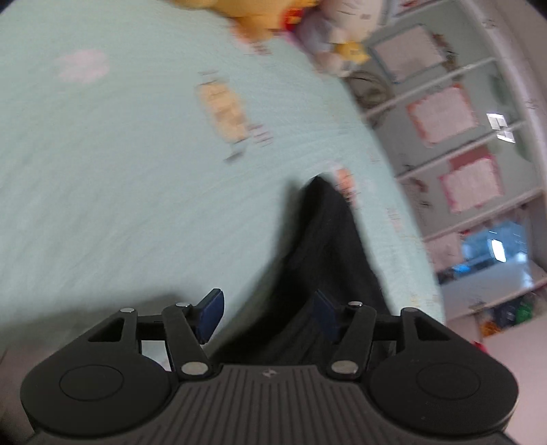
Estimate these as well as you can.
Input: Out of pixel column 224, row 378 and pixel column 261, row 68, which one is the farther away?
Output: I think pixel column 261, row 68.
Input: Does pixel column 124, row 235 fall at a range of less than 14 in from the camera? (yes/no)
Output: Yes
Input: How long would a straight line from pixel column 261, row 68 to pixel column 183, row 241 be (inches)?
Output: About 16.9 in, straight-line.
